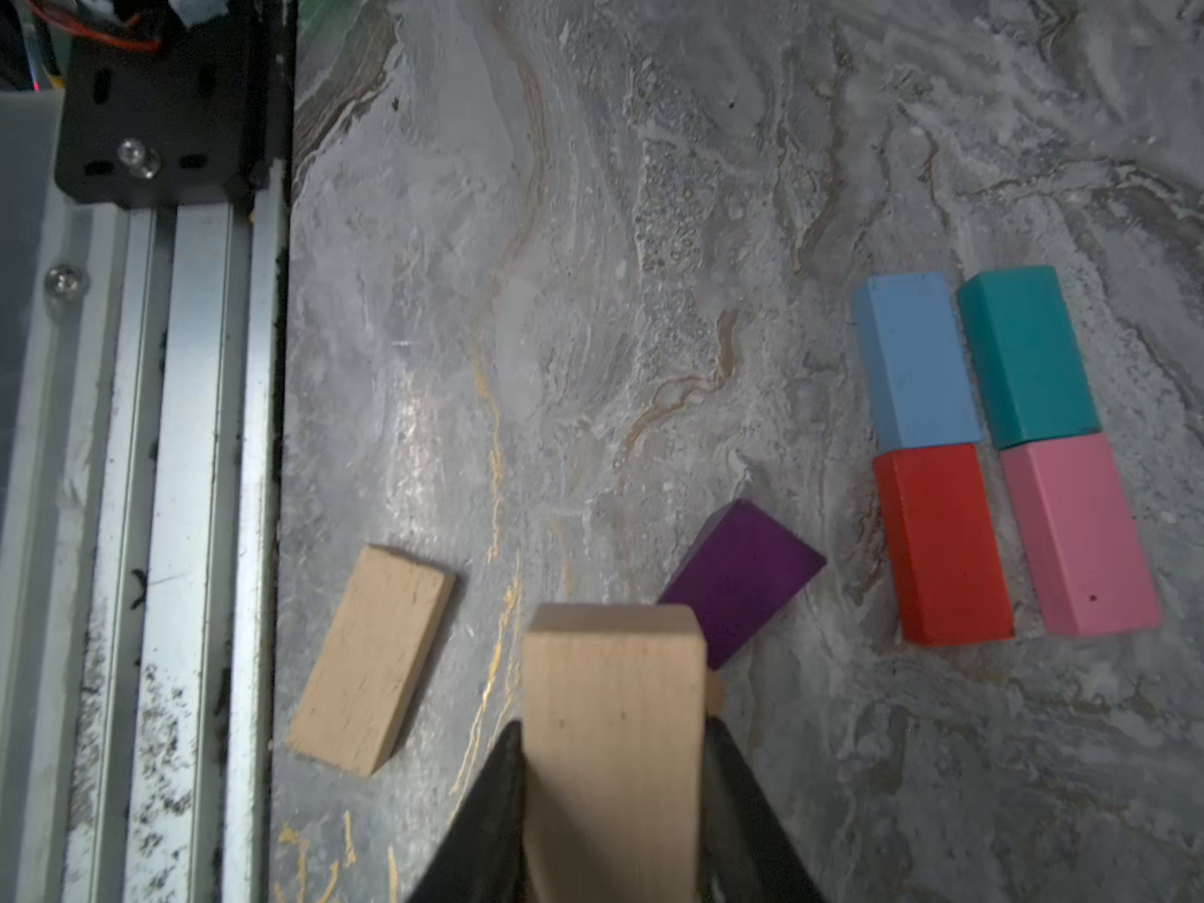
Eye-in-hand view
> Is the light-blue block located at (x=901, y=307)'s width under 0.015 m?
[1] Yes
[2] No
[2] No
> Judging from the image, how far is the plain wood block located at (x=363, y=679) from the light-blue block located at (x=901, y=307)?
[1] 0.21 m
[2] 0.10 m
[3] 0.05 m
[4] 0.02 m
[1] 0.21 m
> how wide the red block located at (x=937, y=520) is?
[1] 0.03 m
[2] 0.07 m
[1] 0.03 m
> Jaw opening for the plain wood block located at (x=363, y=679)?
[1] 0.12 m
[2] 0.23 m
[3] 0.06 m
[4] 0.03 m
[4] 0.03 m
